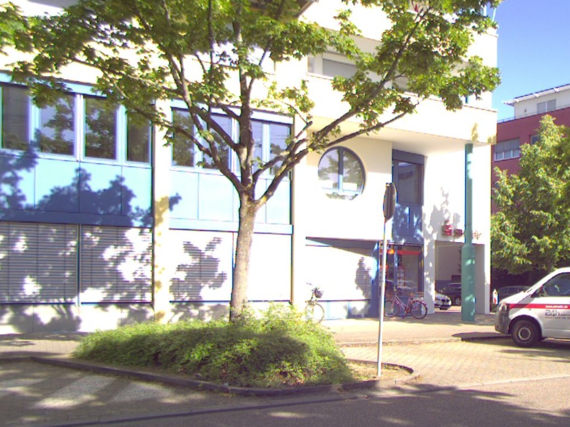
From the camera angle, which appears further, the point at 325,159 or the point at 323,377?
the point at 325,159

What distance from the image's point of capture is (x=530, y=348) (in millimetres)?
12420

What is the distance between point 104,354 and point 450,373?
591cm

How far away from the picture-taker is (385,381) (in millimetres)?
8783

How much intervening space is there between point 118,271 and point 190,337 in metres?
7.50

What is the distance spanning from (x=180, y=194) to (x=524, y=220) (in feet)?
63.5

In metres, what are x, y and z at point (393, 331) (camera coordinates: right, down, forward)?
(2.82, 2.92, 15.10)

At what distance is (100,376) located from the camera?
9.40m

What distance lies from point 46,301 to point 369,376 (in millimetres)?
10338

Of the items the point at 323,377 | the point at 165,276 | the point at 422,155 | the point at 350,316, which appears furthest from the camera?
the point at 422,155

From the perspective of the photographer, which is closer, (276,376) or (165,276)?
(276,376)

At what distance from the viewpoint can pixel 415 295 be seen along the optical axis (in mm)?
21301

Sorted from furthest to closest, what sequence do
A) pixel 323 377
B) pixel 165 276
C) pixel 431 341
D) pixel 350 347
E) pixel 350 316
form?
pixel 350 316 → pixel 165 276 → pixel 431 341 → pixel 350 347 → pixel 323 377

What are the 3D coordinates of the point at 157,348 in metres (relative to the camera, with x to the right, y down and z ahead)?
(-2.03, 2.11, 9.95)

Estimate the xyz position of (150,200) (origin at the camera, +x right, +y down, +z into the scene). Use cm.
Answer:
(-354, -31, 1703)

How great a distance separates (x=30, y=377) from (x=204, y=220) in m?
8.52

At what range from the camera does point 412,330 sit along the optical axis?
1546 cm

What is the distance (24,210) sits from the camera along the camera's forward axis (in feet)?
52.5

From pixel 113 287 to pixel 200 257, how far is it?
2383 mm

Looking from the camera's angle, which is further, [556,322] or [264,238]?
[264,238]

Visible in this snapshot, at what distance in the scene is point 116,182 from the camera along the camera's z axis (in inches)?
666

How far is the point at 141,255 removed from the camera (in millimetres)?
16919

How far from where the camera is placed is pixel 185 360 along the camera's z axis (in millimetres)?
9419
